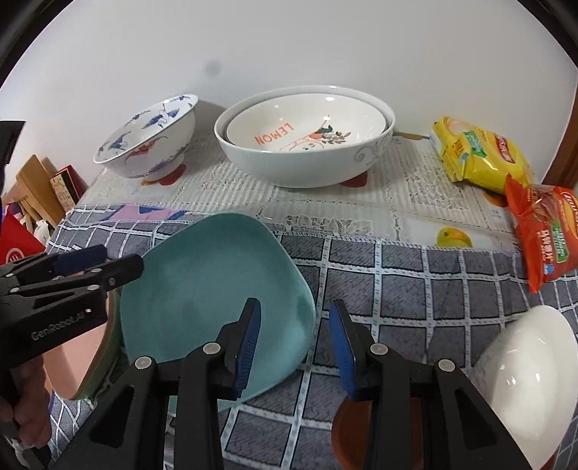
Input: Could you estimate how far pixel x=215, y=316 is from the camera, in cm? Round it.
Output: about 15 cm
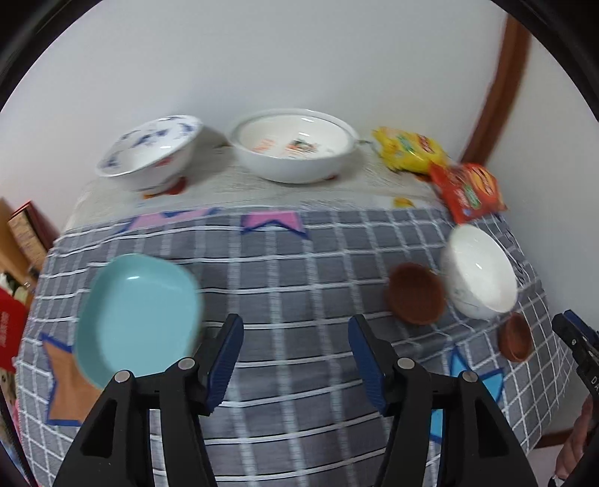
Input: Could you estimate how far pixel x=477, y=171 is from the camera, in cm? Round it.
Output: about 31 cm
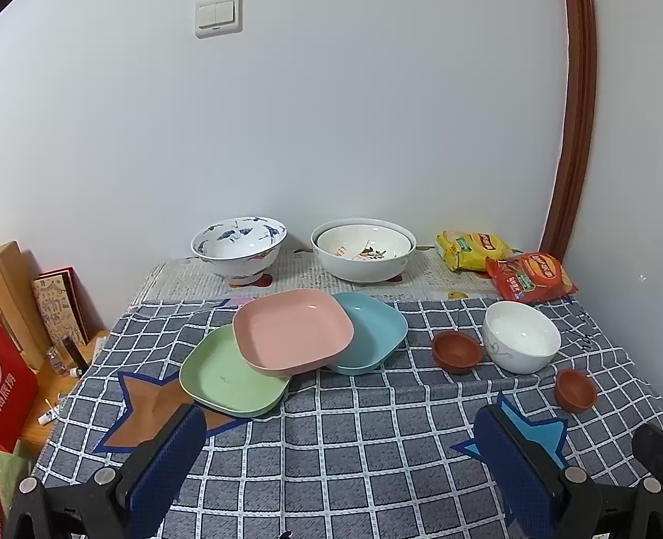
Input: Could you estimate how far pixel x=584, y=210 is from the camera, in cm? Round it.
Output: about 62 cm
